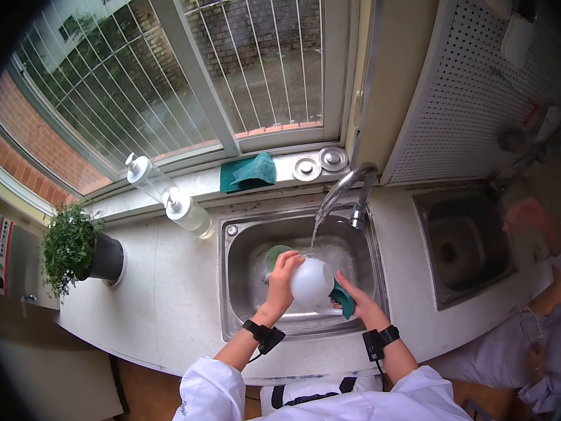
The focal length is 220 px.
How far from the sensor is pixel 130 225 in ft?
2.533

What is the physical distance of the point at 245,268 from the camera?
2.713 ft

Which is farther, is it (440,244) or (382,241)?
(440,244)

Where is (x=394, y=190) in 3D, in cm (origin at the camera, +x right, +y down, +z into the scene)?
(37.6, -7.0, 64.3)

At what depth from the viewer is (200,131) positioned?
0.789m

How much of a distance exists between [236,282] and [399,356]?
2.084 ft

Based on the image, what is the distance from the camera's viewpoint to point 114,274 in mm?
647

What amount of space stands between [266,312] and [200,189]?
428 millimetres

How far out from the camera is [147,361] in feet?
1.773

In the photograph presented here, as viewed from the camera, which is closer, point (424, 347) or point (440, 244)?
point (424, 347)

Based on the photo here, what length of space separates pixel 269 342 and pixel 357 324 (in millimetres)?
281

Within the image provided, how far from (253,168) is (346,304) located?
0.419 meters

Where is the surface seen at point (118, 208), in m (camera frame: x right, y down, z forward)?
(-0.657, -0.017, 0.693)

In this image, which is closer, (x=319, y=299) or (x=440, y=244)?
(x=319, y=299)

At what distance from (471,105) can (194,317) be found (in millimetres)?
950

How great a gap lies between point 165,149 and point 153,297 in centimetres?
59.5

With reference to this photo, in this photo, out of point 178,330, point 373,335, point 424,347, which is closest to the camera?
point 373,335

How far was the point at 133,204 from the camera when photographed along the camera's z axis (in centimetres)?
69.1

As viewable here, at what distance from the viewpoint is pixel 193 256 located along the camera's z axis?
67.7cm

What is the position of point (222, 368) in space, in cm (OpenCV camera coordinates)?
(-11.0, 27.8, 29.7)

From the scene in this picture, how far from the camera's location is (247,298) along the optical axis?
754 millimetres

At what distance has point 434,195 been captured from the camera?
67.7 cm

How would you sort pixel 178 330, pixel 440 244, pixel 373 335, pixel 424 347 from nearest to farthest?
pixel 373 335 → pixel 424 347 → pixel 178 330 → pixel 440 244
